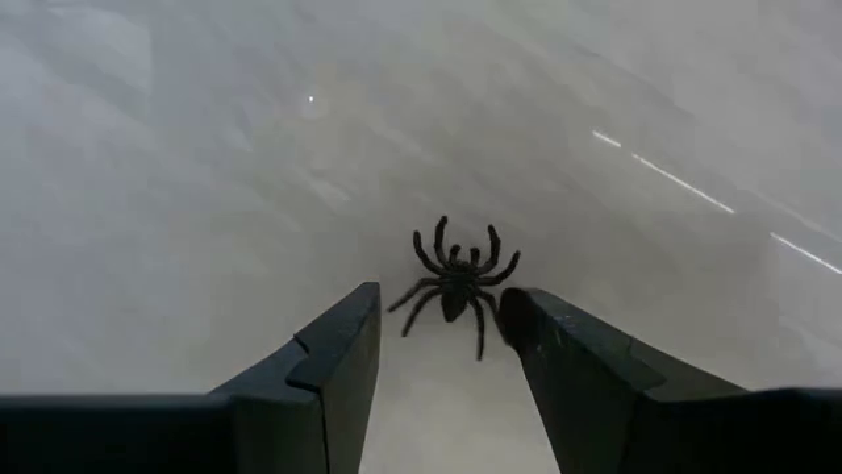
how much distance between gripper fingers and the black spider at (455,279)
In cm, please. 0.8 cm.
